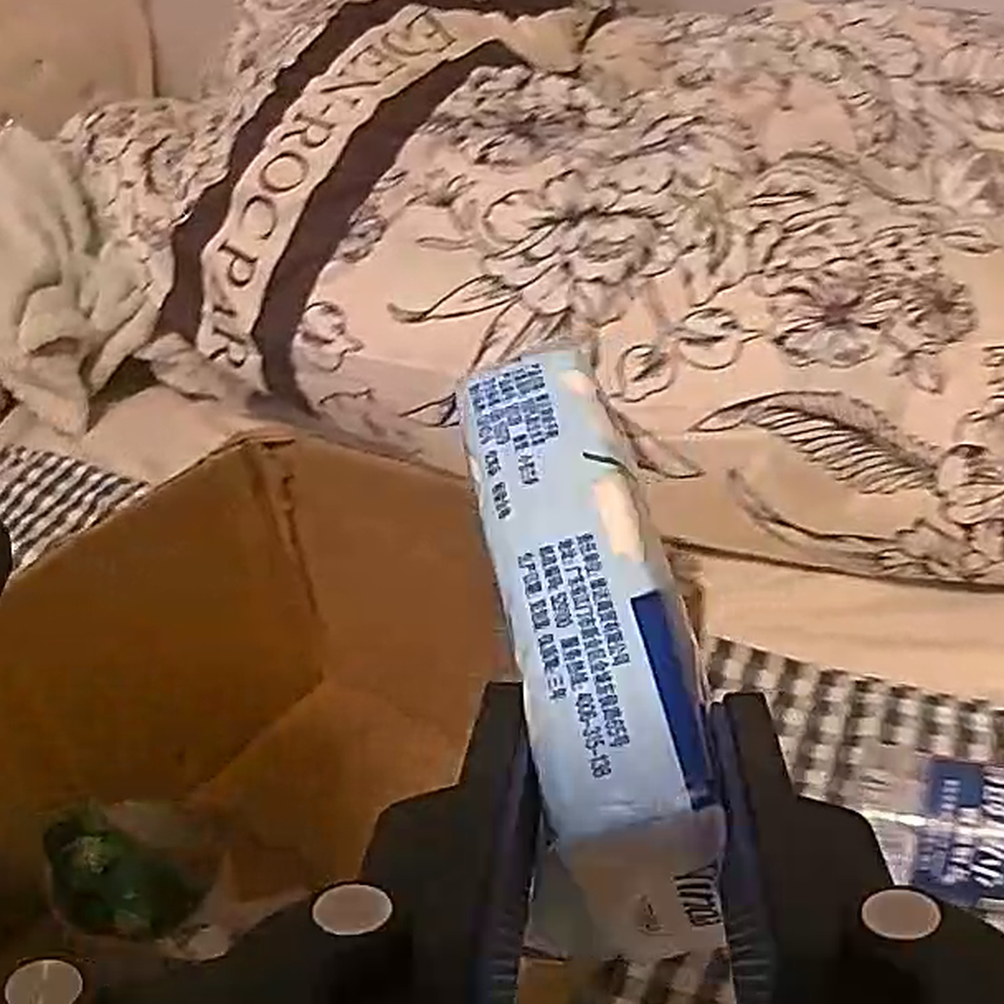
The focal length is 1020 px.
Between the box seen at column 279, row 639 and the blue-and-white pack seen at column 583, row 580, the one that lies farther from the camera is the box.
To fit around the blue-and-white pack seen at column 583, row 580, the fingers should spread 2cm.
